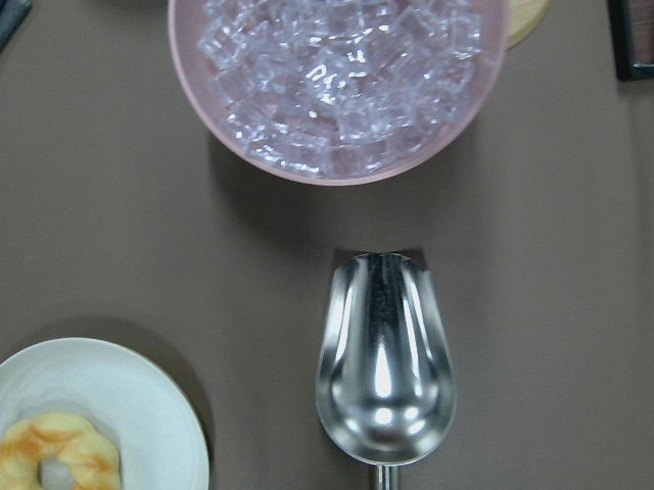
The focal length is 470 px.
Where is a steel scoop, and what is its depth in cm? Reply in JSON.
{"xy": [384, 358], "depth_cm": 34.0}
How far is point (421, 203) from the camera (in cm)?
36.6
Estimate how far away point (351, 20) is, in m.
0.310
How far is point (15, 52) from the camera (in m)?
0.386
